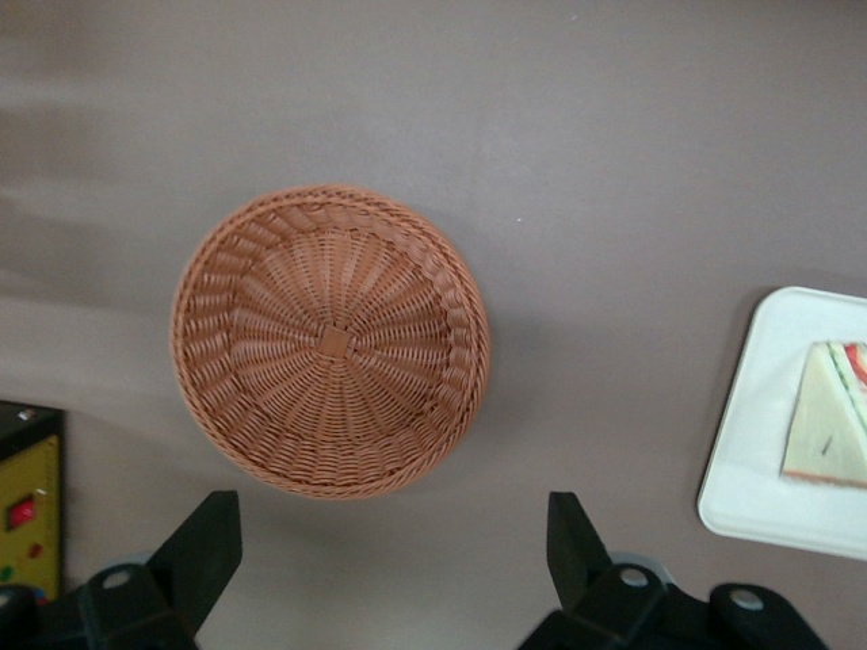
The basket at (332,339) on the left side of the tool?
Yes.
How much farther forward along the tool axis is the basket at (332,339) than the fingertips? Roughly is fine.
About 36 cm.
